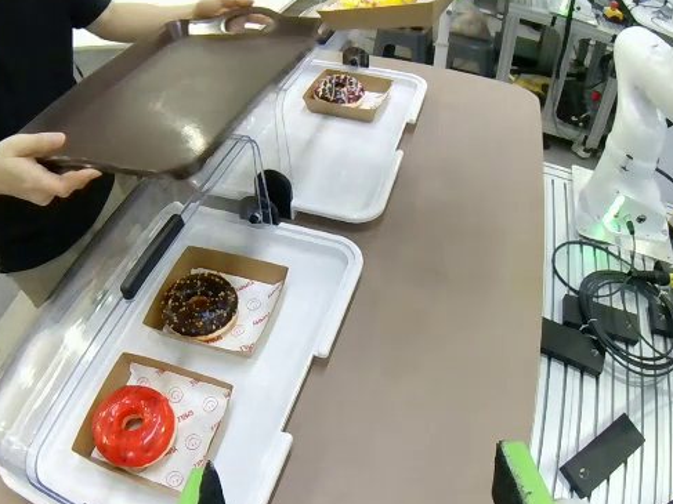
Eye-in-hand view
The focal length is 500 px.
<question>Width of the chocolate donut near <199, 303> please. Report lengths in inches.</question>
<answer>3.7</answer>
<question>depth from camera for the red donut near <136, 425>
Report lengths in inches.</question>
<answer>20.0</answer>
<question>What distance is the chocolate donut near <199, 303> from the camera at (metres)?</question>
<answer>0.596</answer>
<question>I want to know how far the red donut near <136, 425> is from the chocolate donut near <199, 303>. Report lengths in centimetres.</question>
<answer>16.9</answer>
